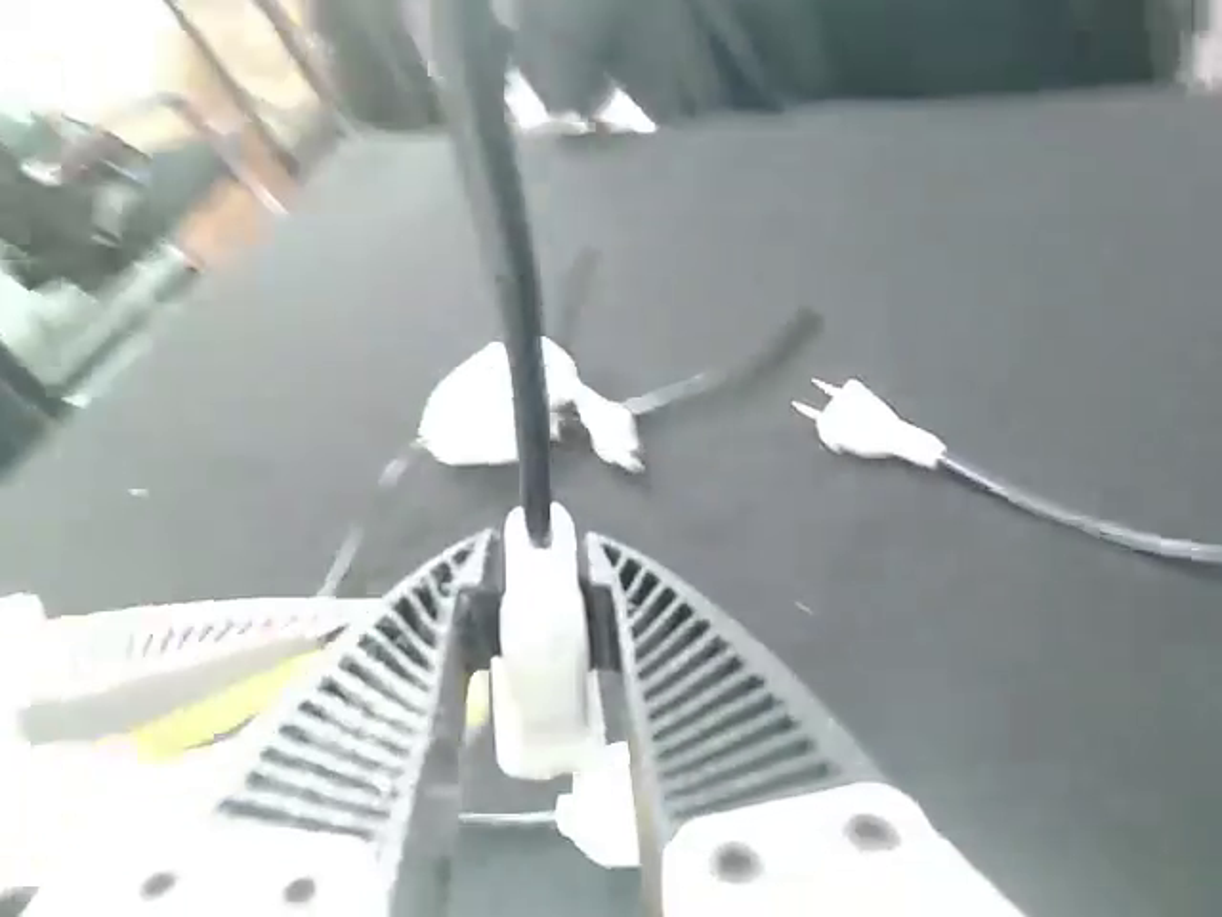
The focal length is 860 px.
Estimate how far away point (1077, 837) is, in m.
0.210
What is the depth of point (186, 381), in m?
0.531
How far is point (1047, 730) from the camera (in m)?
0.228
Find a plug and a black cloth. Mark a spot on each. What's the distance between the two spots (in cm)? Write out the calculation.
Plug: pixel (860, 425), depth ≈ 31.0 cm
Black cloth: pixel (1007, 262), depth ≈ 33.7 cm
Difference in the image plane ≈ 9.1 cm
Depth difference = 33.7 - 31.0 = 2.7 cm
Distance = √(difference in the image plane² + depth difference²) = √(9.1² + 2.7²) = 9.5 cm
